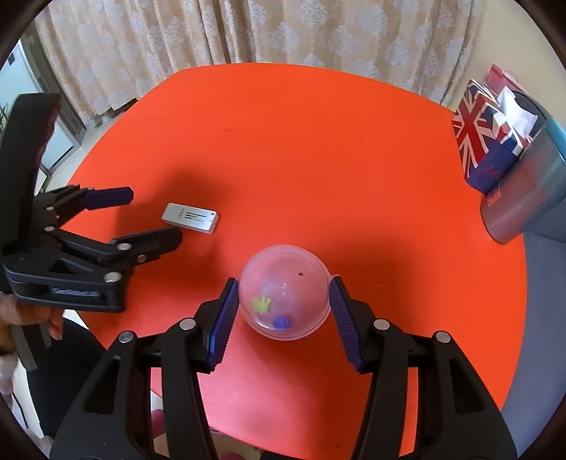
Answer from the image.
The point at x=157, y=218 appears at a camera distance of 20.1 cm.
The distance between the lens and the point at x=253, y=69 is 34.6 cm.
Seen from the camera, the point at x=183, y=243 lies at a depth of 18.6 cm.
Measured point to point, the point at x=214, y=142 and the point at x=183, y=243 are 13.5 cm apart.
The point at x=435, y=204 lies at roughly 19.0 cm from the camera.
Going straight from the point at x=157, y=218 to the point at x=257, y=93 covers 24.0 cm.
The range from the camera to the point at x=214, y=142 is 24.5 cm.
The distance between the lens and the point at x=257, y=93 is 29.4 cm.
